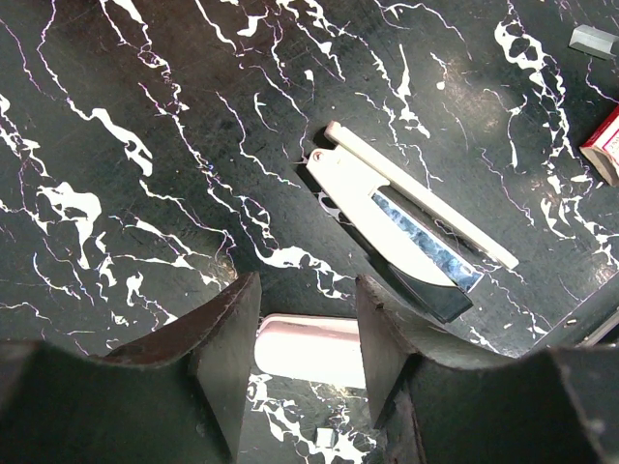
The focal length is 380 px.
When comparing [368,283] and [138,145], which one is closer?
[368,283]

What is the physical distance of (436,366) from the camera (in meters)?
0.06

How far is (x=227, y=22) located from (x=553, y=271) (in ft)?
0.95

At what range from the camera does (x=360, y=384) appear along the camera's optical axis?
0.22 meters

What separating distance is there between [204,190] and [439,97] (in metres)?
0.17

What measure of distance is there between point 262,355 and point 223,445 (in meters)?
0.13

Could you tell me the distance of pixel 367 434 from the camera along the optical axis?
0.910 feet

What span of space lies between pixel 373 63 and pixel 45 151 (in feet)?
0.72

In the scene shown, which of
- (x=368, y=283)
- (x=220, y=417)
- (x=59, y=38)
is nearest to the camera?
(x=220, y=417)

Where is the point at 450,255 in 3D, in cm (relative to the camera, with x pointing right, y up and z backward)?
(9.0, -1.3, -24.4)

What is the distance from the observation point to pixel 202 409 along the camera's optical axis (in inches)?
2.99

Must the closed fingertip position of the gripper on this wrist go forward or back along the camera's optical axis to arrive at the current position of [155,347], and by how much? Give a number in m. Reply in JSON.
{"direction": "back", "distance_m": 0.073}

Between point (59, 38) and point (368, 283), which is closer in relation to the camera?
point (368, 283)

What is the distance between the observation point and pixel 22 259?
0.24 metres

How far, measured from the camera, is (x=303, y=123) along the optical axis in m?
0.25

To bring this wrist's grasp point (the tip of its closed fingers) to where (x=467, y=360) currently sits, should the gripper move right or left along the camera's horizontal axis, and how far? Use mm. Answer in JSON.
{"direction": "right", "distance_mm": 31}

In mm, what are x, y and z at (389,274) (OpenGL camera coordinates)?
(55, -27, -267)

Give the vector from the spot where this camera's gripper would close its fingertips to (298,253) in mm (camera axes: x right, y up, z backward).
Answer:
(-7, 7, -109)

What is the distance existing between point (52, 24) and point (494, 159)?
0.987 ft

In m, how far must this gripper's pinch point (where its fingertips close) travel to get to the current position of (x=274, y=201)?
0.12

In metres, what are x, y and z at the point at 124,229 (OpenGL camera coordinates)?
(-0.122, 0.004, -0.245)

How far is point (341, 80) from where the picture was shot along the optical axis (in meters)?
0.25

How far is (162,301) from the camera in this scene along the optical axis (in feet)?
0.83

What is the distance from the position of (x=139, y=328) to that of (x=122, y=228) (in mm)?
68

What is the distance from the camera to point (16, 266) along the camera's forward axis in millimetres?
241

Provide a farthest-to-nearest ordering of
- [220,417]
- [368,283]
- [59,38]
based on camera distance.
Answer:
[59,38] → [368,283] → [220,417]

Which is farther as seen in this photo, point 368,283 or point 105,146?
point 105,146
